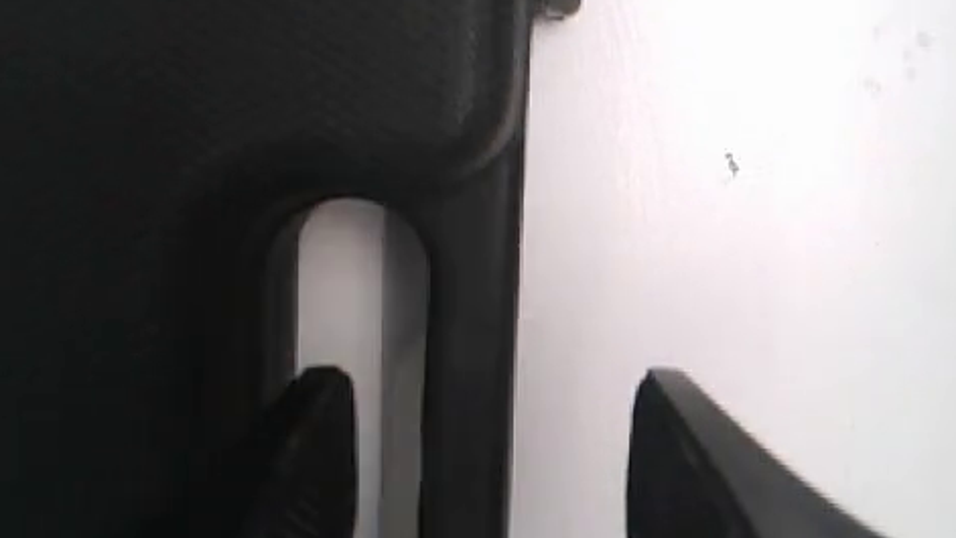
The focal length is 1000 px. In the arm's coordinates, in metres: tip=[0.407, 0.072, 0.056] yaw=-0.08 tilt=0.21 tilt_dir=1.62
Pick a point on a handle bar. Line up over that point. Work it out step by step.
Handle bar: at (473, 275)
Spot straight below the gripper: (491, 400)
Error right in the image ≈ -0.004 m
Error up in the image ≈ 0.020 m
Image right, in the arm's axes = (cos(yaw), sin(yaw)) = (cos(-0.08), sin(-0.08)) = (0.997, -0.080)
Image up, in the arm's axes = (-sin(yaw), cos(yaw)) = (0.080, 0.997)
Move = error right × image right + error up × image up = -0.004 × (0.997, -0.080) + 0.020 × (0.080, 0.997) = (-0.002, 0.020) m
Goal = tip + move = (0.407, 0.072) + (-0.002, 0.020) = (0.405, 0.092) m
Length of the move = √((-0.002)² + 0.020²) = 0.02010 m
Lined up before moving (within 0.02 m)? 0.02010 ≥ 0.02, so no
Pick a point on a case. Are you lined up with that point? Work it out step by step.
Case: at (137, 11)
Spot straight below the gripper: (491, 400)
Error right in the image ≈ -0.048 m
Error up in the image ≈ 0.057 m
Image right, in the arm's axes = (cos(yaw), sin(yaw)) = (cos(-0.08), sin(-0.08)) = (0.997, -0.080)
Image up, in the arm's axes = (-sin(yaw), cos(yaw)) = (0.080, 0.997)
Move = error right × image right + error up × image up = -0.048 × (0.997, -0.080) + 0.057 × (0.080, 0.997) = (-0.043, 0.061) m
Goal = tip + move = (0.407, 0.072) + (-0.043, 0.061) = (0.364, 0.133) m
Length of the move = √((-0.043)² + 0.061²) = 0.075 m
Lined up (within 0.02 m)? 0.075 ≥ 0.02, so no
